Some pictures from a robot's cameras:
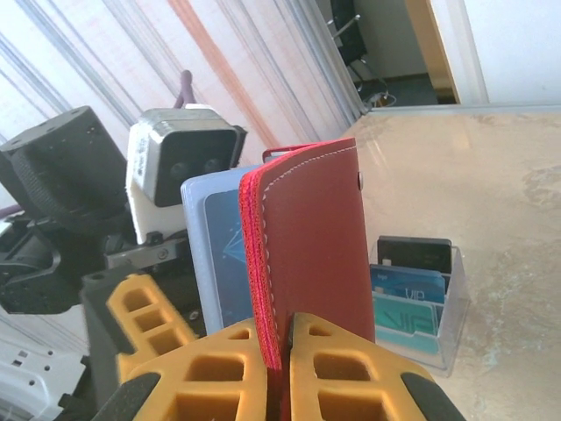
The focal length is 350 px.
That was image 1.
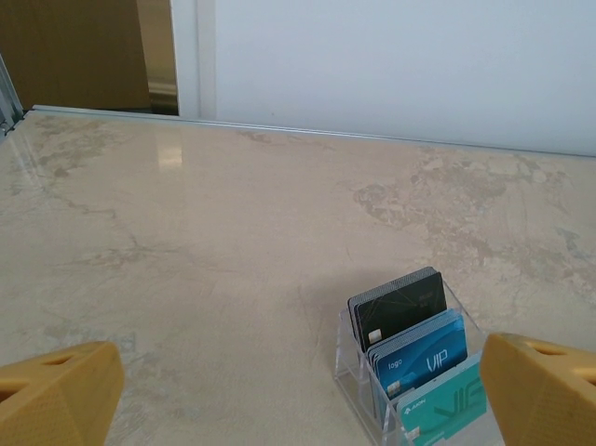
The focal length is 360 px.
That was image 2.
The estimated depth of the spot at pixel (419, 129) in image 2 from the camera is 689 millimetres.
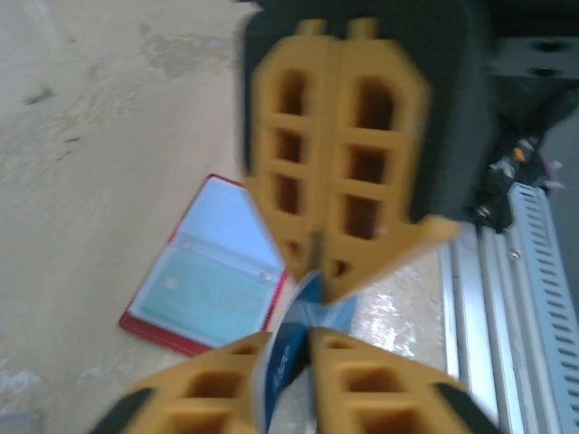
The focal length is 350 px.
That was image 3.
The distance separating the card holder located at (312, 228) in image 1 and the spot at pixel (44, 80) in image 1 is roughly 677 millimetres.
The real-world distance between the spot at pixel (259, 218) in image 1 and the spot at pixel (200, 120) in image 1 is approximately 104 millimetres.
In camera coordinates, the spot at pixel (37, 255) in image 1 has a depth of 247 millimetres.
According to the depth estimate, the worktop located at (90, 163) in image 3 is 334 millimetres from the camera.
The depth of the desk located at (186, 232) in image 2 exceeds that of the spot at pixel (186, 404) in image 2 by 123 millimetres.
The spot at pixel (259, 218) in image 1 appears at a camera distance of 76 millimetres.
